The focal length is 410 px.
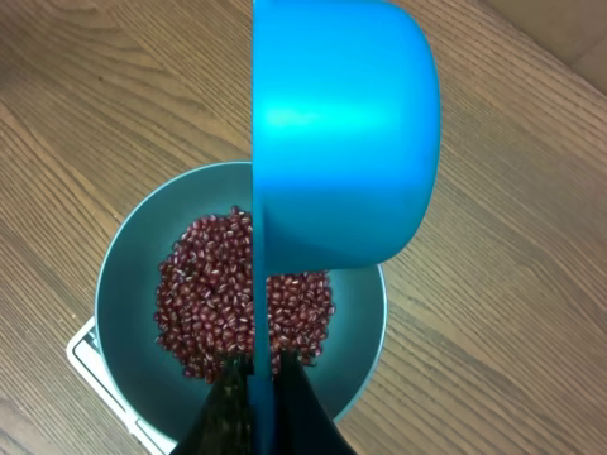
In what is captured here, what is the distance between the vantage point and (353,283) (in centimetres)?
27.1

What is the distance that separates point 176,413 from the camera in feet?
0.784

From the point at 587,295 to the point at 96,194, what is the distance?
41.8 cm

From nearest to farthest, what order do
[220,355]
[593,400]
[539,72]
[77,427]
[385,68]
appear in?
[385,68]
[220,355]
[77,427]
[593,400]
[539,72]

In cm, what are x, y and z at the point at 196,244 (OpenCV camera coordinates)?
(-7.5, 1.2, 28.1)

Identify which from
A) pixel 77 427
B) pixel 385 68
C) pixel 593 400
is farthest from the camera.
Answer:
pixel 593 400

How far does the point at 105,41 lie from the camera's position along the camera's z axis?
0.363 m

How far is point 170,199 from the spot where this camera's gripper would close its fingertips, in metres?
0.184

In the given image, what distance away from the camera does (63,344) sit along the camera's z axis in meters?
0.317

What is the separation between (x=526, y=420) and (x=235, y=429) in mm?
348

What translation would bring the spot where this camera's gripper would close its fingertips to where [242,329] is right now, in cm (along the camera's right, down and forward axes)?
(-3.4, 3.3, 17.6)

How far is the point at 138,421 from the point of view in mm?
298

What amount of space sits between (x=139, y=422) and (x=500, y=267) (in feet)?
1.019

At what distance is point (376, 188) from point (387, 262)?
257 millimetres

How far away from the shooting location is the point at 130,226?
23.9cm

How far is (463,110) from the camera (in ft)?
1.223

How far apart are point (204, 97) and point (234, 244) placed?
154mm

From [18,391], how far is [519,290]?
41.2 centimetres

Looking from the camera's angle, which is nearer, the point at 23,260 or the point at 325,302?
the point at 325,302

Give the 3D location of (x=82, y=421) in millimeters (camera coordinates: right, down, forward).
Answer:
(-173, 152, 309)

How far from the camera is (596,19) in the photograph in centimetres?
34.7

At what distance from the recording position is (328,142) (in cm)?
9.0

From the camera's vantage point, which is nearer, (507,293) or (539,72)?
(507,293)

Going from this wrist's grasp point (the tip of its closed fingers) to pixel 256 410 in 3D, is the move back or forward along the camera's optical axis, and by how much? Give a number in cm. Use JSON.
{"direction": "back", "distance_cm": 2.8}

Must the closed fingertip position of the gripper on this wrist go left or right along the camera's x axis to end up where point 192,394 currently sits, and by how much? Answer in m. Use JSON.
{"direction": "left", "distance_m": 0.066}

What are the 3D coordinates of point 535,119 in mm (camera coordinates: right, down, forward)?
(205, -96, 376)

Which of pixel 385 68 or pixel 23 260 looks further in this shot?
pixel 23 260
